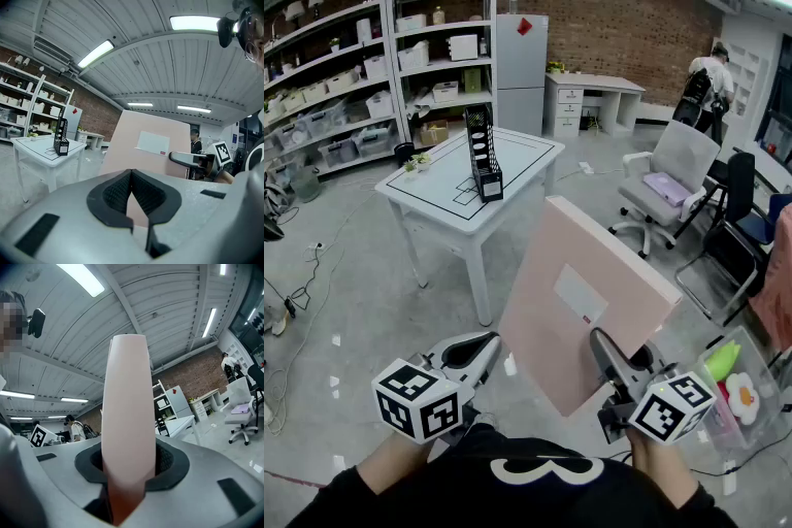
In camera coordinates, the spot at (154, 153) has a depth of twenty-one centimetres.
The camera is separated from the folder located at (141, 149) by twenty-one centimetres.
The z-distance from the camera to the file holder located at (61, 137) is sixty-eight centimetres.
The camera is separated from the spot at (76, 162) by one hundred eighty-six centimetres.
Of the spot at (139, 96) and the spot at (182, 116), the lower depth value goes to the spot at (139, 96).
